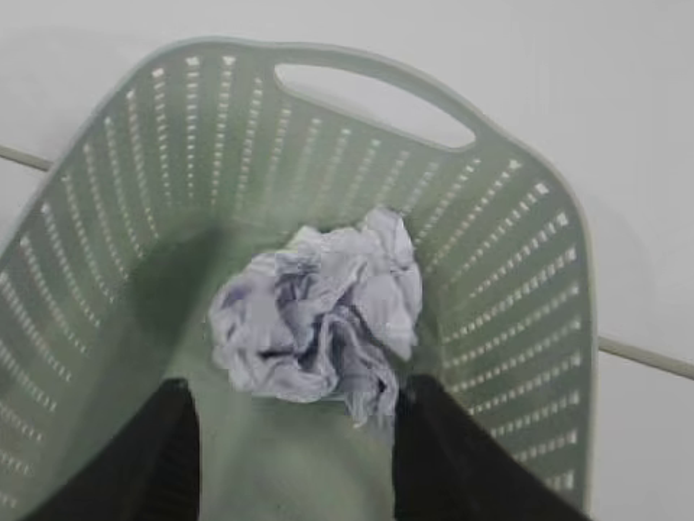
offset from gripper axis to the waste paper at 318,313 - Right by 0.010 m; down by 0.044 m
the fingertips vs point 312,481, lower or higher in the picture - Higher
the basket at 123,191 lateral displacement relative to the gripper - Left by 0.055 m
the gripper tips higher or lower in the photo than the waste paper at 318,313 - Lower
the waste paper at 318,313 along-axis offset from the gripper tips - 0.107 m
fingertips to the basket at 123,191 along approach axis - 0.124 m
